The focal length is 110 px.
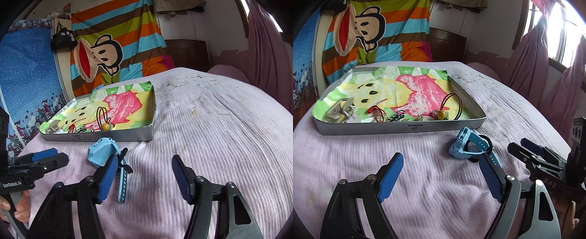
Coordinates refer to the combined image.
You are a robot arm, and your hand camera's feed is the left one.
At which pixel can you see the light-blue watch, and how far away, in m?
(100, 155), 0.175 m

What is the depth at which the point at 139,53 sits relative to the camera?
3.795 ft

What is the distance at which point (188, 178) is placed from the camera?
74mm

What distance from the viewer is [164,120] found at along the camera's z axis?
23.5 centimetres

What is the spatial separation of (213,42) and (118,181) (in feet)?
5.851

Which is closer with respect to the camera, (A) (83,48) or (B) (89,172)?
(B) (89,172)

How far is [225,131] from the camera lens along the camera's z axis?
0.148m

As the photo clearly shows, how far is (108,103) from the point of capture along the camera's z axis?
0.369 metres

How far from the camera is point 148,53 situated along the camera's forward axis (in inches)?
45.67

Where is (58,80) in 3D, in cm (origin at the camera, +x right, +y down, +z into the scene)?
(-94.8, -52.9, 88.9)

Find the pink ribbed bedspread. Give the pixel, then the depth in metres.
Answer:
[210, 128], 0.165 metres

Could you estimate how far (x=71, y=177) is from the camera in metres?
0.166

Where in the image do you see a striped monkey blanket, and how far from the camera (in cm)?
[113, 46], 116.4 cm

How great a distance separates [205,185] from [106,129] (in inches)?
8.26

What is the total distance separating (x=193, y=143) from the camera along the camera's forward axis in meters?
0.157

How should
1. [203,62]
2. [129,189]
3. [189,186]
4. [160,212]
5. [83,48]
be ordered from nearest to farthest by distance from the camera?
[189,186] < [160,212] < [129,189] < [83,48] < [203,62]

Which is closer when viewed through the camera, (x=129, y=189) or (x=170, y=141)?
(x=129, y=189)

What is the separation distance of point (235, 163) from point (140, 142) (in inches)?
6.47

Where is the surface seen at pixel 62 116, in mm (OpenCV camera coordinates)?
(-307, -44, 340)

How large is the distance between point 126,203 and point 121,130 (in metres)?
0.119
